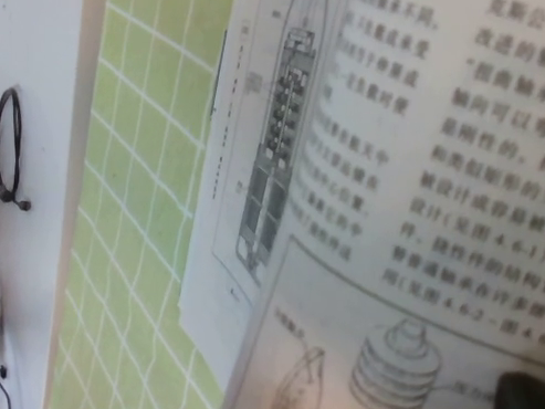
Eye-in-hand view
[INFO] lens-to-spot at (17, 190) distance: 792mm
[INFO] estimated depth of the spot at (153, 272): 406mm
[INFO] closer to camera (the spot at (208, 88) vs the spot at (128, 226)): The spot at (208, 88)
[INFO] camera range to the spot at (164, 129): 397mm
[INFO] extra camera distance the spot at (11, 325) compared to the spot at (101, 320): 313mm
